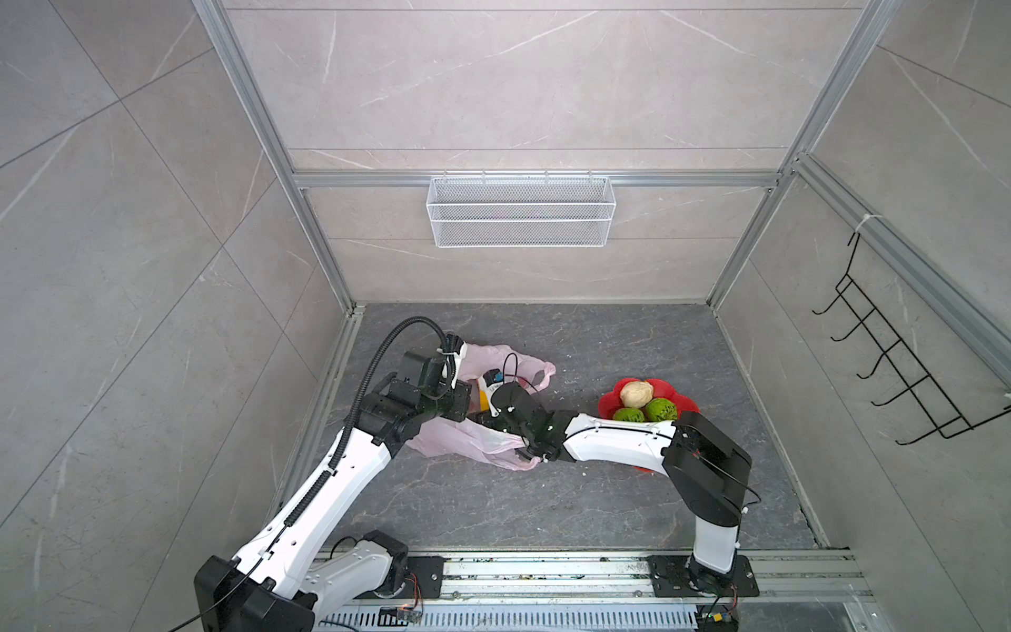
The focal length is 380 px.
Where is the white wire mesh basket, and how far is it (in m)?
(457, 218), 0.955 m
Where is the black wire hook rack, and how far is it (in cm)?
(950, 421), 59.4 cm
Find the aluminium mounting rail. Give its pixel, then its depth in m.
(471, 579), 0.762 m
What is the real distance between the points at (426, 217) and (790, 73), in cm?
82.0
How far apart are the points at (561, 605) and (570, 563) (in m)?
0.076
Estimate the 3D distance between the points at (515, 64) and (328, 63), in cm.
37.2
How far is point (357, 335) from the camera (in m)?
1.159
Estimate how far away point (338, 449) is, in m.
0.477
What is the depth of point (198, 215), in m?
0.686
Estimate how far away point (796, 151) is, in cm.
88.1
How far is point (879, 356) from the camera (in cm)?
71.2
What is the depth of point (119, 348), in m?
0.548
